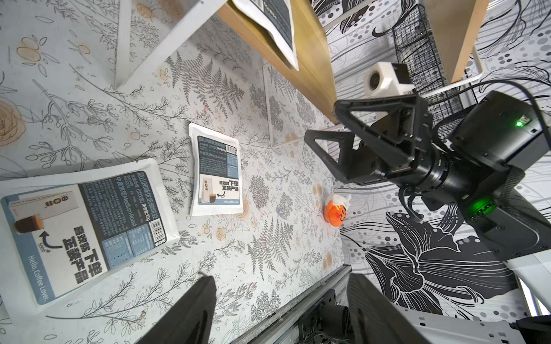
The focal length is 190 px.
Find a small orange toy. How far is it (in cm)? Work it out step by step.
Pixel: (337, 203)
Edge pixels: (332, 225), (339, 195)
Span in pixels = √((339 − 332)² + (225 − 195)²) = 31 px
True span ≈ 9.1 cm
Distance = focal length × true span ÷ span in pixels = 190 × 9.1 ÷ 31 = 55.8 cm
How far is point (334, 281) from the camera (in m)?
0.581
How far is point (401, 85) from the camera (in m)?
0.235
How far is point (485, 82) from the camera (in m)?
0.572
